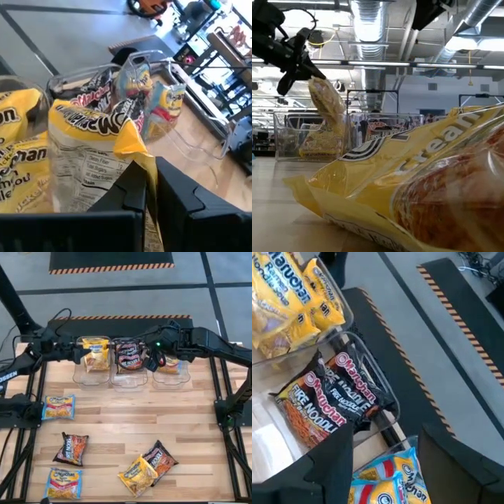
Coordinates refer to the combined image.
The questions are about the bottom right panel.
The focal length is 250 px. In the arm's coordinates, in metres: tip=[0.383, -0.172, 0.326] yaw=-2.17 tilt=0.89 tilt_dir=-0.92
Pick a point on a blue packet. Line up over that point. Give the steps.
Blue packet: pixel (386, 487)
Spot straight below the gripper: (290, 494)
Offset right in the image ≈ 0.120 m
Offset up in the image ≈ 0.007 m
Image right, in the arm's axes = (cos(yaw), sin(yaw)) = (cos(-2.17), sin(-2.17)) = (-0.564, -0.826)
Image up, in the arm's axes = (-sin(yaw), cos(yaw)) = (0.826, -0.564)
Move = offset right × image right + offset up × image up = 0.120 × (-0.564, -0.826) + 0.007 × (0.826, -0.564) = (-0.062, -0.103) m
Target = tip + move = (0.383, -0.172) + (-0.062, -0.103) = (0.321, -0.275) m
Distance to move = √((-0.062)² + (-0.103)²) = 0.120 m
Lined up before the move (within 0.02 m)? 0.120 ≥ 0.02, so no
